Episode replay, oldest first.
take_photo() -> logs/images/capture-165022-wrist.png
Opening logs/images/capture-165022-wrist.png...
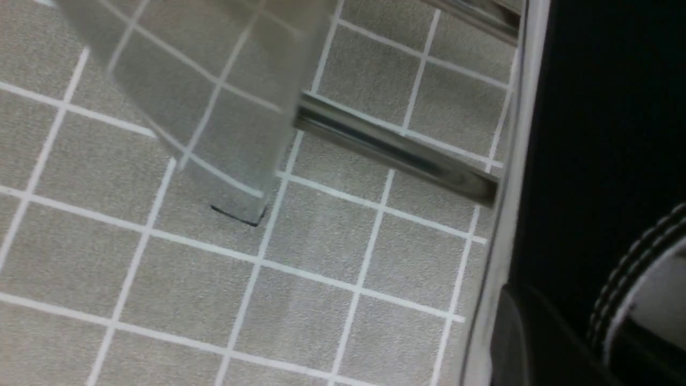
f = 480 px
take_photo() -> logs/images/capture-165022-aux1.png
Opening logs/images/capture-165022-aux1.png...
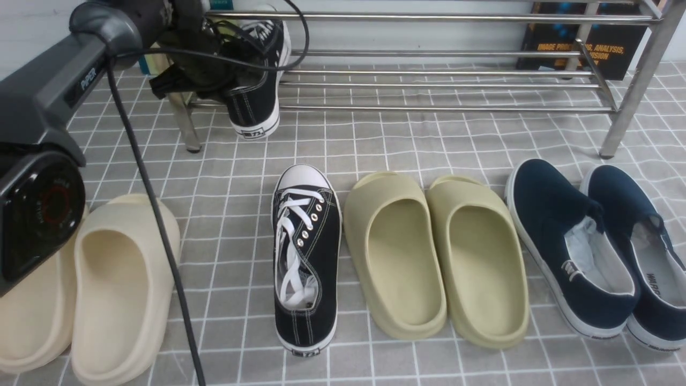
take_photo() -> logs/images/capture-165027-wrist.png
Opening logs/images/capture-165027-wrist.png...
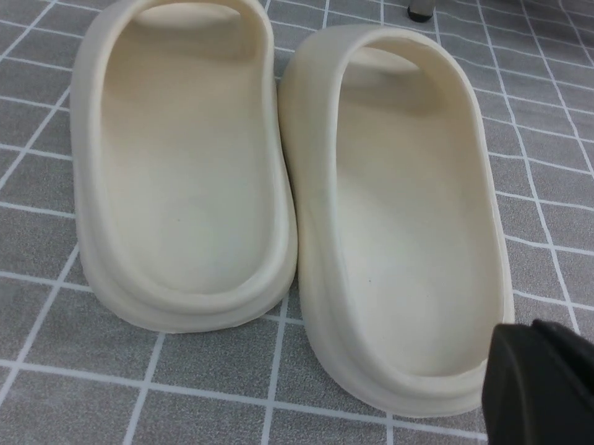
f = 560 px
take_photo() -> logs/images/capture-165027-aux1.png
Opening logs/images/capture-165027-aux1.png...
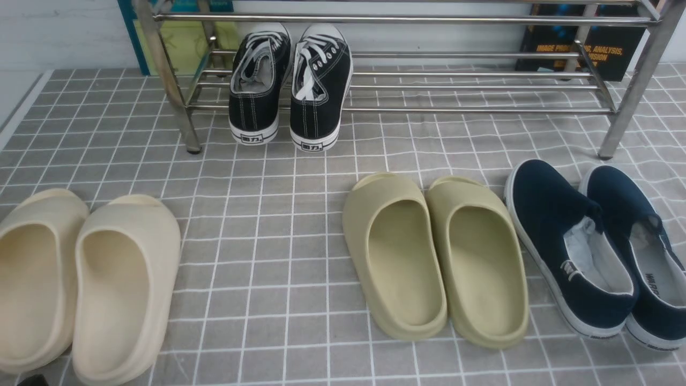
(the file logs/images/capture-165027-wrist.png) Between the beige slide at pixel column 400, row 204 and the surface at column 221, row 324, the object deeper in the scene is the beige slide at pixel column 400, row 204.
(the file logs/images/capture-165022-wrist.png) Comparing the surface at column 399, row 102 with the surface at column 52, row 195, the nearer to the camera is the surface at column 52, row 195.
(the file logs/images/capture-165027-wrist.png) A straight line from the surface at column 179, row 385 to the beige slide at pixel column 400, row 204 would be 142 mm long.
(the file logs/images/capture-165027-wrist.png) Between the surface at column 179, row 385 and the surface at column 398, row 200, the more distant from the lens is the surface at column 398, row 200.
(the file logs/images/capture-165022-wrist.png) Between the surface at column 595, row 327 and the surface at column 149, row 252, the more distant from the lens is the surface at column 149, row 252.
